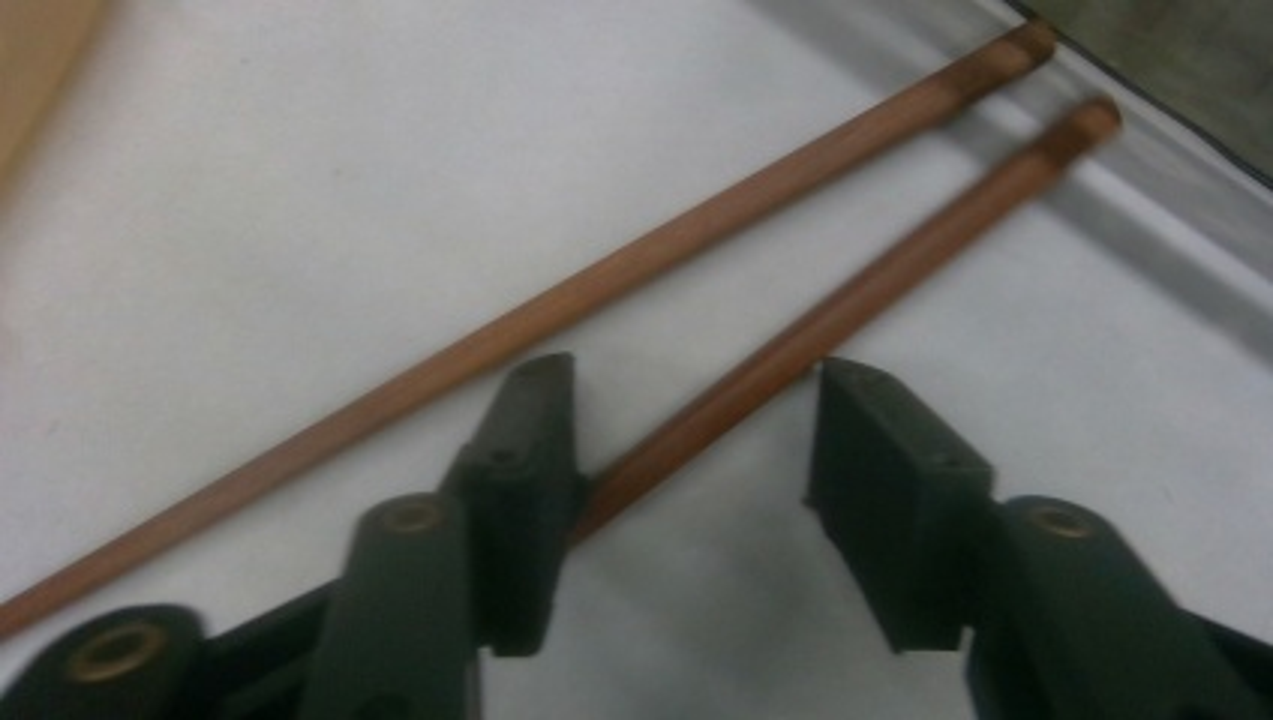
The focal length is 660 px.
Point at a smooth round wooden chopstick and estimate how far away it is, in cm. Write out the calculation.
Location: (839, 325)
Endpoints: (586, 510), (1112, 107)
Span in the image = √((1112 - 586)² + (510 - 107)²) = 663 px
Actual span ≈ 11.1 cm
Depth = focal length · actual span / span in the image = 660 · 11.1 / 663 = 11.0 cm
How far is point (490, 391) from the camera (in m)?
0.110
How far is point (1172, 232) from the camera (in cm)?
10.9
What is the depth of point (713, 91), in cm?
11.0
